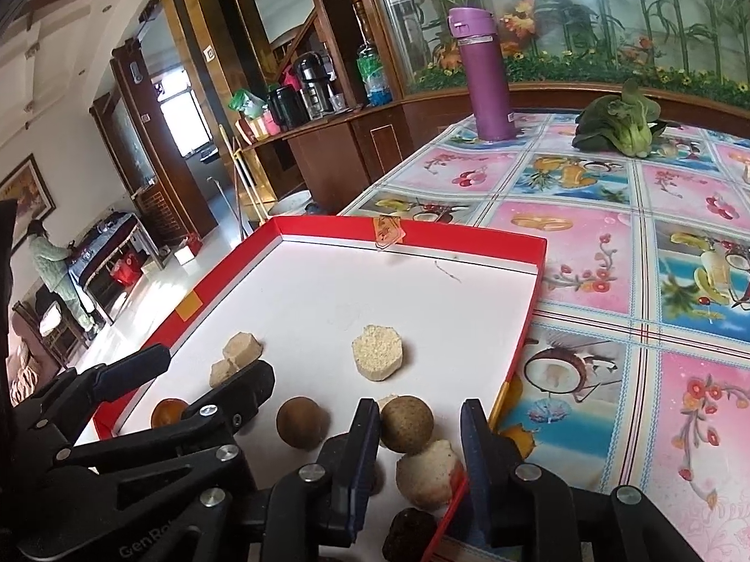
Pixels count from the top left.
Operator: How wide does the pale disc measure? Tell me briefly.
Robot: Measured across, the pale disc comes to 27 mm.
Operator: What distance separates the pale ball at <427, 480> from the pale disc at <379, 352>? Use a full sentence.
Robot: In the real scene, the pale ball at <427, 480> and the pale disc are separated by 75 mm, point to point.
Operator: For the pale disc and the speckled brown ball at <407, 424>, whose distance to the camera is larger? Use a full sentence.
Robot: Comparing how far the pale disc and the speckled brown ball at <407, 424> are from the camera, the farther is the pale disc.
Operator: Tell me how far into the scene the pale ball at <427, 480> sits, measured from the camera. Use a full sentence.
Robot: As far as I can tell, the pale ball at <427, 480> is 118 mm from the camera.
